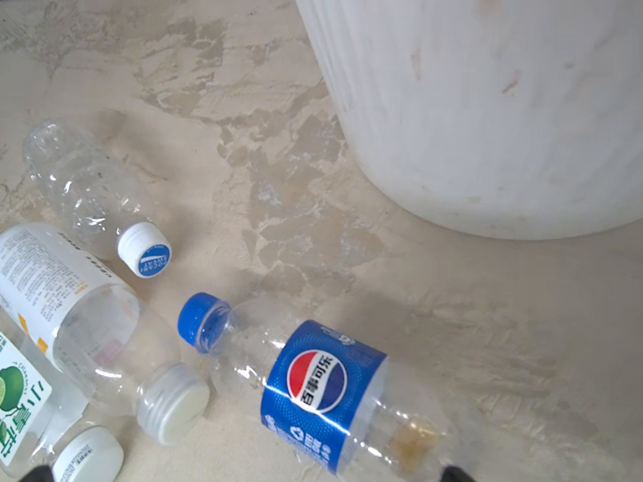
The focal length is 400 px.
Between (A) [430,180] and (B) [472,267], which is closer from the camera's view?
(A) [430,180]

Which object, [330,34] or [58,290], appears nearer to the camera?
[330,34]

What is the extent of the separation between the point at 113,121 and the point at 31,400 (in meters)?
0.248

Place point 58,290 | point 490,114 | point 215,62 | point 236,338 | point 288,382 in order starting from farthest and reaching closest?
point 215,62 > point 58,290 > point 236,338 > point 288,382 > point 490,114

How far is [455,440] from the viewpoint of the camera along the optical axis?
0.211 meters

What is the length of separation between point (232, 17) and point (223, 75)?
6.3cm

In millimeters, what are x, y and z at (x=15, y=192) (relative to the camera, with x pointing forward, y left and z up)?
(359, 312, 47)

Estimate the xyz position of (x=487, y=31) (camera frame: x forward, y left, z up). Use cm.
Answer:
(12.5, -4.4, 5.3)

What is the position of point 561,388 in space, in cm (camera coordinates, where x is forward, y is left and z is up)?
(21.3, -11.2, -6.7)

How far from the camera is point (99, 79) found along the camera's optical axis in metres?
0.393

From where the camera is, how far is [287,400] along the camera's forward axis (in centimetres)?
17.5

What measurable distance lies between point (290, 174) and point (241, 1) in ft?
0.633

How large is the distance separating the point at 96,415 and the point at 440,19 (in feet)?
0.947

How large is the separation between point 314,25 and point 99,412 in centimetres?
26.2

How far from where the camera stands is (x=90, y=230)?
0.830 ft

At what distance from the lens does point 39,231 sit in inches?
10.07

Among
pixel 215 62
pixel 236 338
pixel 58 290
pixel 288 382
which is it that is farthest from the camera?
pixel 215 62

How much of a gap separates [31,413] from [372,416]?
21.1cm

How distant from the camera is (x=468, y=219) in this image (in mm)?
231

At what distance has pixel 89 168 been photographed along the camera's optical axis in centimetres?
26.2

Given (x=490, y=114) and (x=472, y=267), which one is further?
(x=472, y=267)

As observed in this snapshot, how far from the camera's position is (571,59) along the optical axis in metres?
0.127

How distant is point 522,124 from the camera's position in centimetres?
15.4
